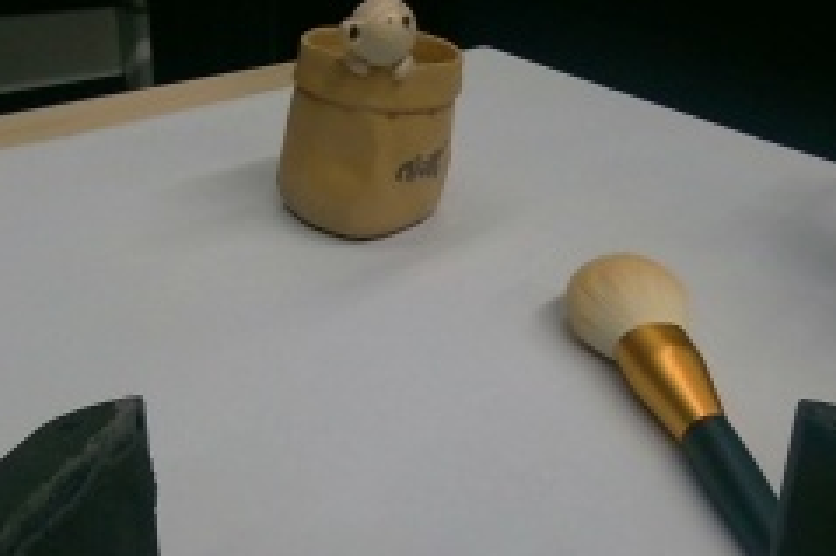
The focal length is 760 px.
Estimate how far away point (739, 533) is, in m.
0.23
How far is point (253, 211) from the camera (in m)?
0.36
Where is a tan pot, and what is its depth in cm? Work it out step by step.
Location: (365, 152)
Edge pixels: (354, 237), (377, 71)
Size in pixels = sqrt((377 - 354)^2 + (237 - 71)^2) = 168 px
Real size ≈ 7.2 cm
Depth = focal length * real size / size in pixels = 760 * 7.2 / 168 = 32.6 cm
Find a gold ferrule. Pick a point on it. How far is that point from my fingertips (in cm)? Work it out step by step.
Where the fingertips would meet: at (463, 438), depth ≈ 11.4 cm
Gold ferrule: at (659, 358), depth ≈ 27.0 cm
Ahead = object depth - fingertip depth = 27.0 - 11.4 = 15.6 cm
Right of the fingertips ≈ 8.3 cm
Down from the fingertips ≈ -1.8 cm
Distance = sqrt(ahead^2 + right^2 + down^2) = sqrt(15.6^2 + 8.3^2 + (-1.8)^2) = 17.8 cm
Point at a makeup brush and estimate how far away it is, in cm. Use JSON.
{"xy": [627, 295], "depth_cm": 28.8}
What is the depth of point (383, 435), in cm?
25.2
